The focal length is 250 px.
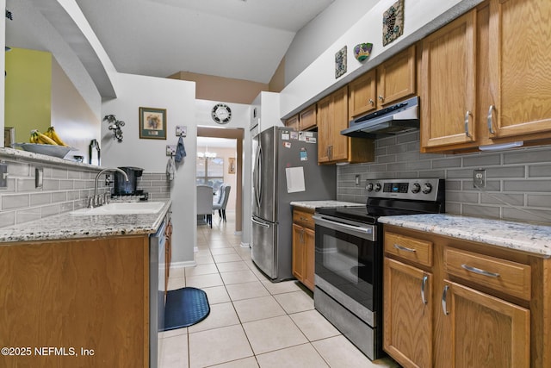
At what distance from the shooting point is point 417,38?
1.68 m

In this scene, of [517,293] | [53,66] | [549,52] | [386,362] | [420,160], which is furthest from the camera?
[53,66]

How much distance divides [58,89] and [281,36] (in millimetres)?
3298

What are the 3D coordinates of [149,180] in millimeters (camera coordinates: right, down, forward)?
(-1637, -45, 3287)

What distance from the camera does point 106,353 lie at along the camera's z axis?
3.28 ft

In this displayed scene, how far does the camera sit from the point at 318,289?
219cm

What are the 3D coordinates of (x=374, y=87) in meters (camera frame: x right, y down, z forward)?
(0.83, -0.81, 2.12)

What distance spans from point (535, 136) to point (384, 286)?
1.07m

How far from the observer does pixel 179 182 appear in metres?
3.40

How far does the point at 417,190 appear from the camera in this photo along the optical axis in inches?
76.4

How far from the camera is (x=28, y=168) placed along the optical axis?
119 centimetres

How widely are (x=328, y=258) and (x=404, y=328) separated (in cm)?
74

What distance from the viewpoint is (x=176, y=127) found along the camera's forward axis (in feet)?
11.1

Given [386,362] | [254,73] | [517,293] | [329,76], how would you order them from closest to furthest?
[517,293], [386,362], [329,76], [254,73]

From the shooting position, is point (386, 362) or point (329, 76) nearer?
point (386, 362)

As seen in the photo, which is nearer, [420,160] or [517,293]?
[517,293]

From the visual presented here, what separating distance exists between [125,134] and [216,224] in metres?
3.94

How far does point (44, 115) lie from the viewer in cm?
307

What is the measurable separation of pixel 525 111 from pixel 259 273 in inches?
107

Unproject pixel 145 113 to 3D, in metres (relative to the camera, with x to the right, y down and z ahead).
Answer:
(-1.68, -0.92, 3.29)

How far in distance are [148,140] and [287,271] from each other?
2.40 m

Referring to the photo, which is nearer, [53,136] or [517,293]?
[517,293]

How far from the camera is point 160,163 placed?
334 centimetres
